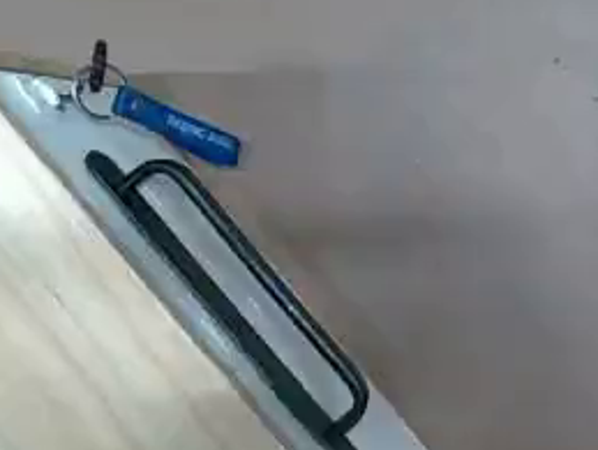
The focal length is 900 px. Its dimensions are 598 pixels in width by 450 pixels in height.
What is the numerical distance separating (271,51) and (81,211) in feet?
0.746

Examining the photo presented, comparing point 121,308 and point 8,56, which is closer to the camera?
point 121,308

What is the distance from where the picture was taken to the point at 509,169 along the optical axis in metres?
0.570

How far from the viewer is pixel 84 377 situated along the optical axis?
1.357ft

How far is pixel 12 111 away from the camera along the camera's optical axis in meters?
0.420

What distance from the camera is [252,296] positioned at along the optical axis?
1.608ft

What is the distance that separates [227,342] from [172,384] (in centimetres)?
3.9

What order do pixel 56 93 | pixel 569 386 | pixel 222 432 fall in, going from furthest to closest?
1. pixel 569 386
2. pixel 56 93
3. pixel 222 432

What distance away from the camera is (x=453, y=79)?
57.2 centimetres

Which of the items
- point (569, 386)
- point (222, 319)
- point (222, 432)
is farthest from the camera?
point (569, 386)

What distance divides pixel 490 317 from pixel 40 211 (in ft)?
0.989

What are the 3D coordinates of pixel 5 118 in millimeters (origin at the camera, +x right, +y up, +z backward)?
(-126, 45, -409)

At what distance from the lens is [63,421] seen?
16.43 inches

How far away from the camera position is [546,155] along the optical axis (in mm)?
565

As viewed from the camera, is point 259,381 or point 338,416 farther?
point 338,416

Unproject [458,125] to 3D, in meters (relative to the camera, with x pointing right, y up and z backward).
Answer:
(0.103, 0.064, -0.574)

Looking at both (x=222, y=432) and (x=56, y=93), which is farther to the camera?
(x=56, y=93)

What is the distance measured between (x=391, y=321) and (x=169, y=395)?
222mm

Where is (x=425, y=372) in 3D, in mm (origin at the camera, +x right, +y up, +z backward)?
(86, -100, -592)

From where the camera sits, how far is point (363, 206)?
1.937ft

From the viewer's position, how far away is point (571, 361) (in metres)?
0.573

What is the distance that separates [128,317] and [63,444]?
6.8 cm

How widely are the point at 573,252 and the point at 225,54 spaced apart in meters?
0.261
